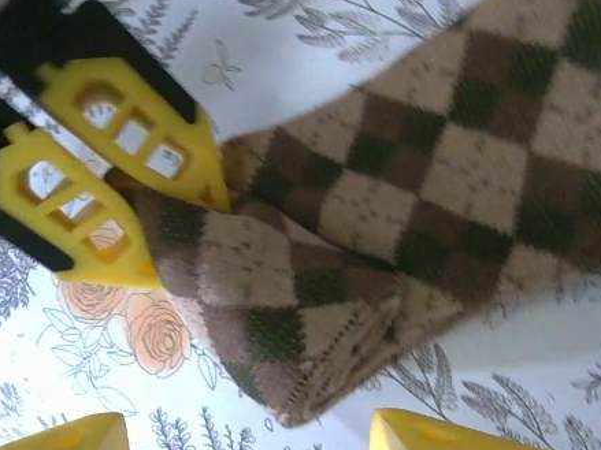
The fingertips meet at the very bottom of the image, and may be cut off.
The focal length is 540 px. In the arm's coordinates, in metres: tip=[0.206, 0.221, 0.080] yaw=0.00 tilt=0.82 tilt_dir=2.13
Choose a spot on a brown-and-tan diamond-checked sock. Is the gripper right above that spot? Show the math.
Brown-and-tan diamond-checked sock: at (501, 166)
Going straight down, the gripper lands at: (308, 420)
Error right in the image: about 0.043 m
Error up in the image: about 0.060 m
Image right, in the arm's axes = (cos(yaw), sin(yaw)) = (cos(0.00), sin(0.00)) = (1.000, 0.000)
Image up, in the arm's axes = (-sin(yaw), cos(yaw)) = (0.000, 1.000)
Move = error right * image right + error up * image up = 0.043 * (1.000, 0.000) + 0.060 * (0.000, 1.000) = (0.043, 0.060) m
Target = tip + move = (0.206, 0.221) + (0.043, 0.060) = (0.249, 0.281) m
Length of the move = sqrt(0.043^2 + 0.060^2) = 0.074 m
Lined up (within 0.02 m)? 0.074 >= 0.02, so no
